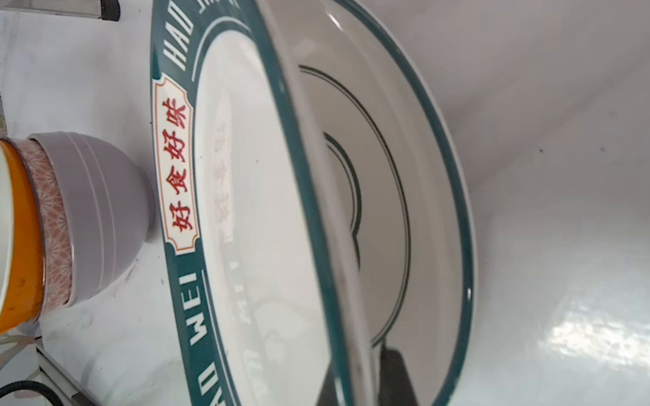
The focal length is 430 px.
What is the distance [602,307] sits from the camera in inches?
5.06

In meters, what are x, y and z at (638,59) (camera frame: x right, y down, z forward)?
(0.083, -0.035, 0.103)

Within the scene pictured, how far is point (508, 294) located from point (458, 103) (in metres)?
0.06

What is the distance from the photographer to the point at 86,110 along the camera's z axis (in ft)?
1.38

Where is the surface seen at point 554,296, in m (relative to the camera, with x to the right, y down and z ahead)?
(0.074, 0.027, 0.138)

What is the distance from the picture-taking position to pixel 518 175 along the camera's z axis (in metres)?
0.14

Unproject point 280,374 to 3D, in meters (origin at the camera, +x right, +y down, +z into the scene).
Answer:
(-0.016, 0.061, 0.183)

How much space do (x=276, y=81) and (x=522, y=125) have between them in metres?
0.10

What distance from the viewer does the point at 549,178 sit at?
0.422 feet

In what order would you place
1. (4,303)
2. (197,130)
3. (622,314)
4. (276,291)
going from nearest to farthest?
1. (622,314)
2. (276,291)
3. (197,130)
4. (4,303)

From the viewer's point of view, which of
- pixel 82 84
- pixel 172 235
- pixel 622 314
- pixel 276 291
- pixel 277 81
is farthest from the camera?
pixel 82 84

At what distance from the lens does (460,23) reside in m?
0.14

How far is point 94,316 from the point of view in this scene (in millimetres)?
515

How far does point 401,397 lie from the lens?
3.21 inches

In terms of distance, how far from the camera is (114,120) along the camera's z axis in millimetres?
376

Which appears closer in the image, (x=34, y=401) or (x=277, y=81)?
(x=277, y=81)

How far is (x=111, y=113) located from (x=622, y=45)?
38.1 centimetres

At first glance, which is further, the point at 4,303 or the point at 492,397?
the point at 4,303

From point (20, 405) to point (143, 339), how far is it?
1.704 feet

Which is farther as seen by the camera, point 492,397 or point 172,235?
point 172,235

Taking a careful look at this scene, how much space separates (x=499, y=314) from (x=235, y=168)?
11.8 centimetres

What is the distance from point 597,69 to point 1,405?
92.7 cm

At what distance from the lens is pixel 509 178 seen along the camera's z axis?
13.8 cm
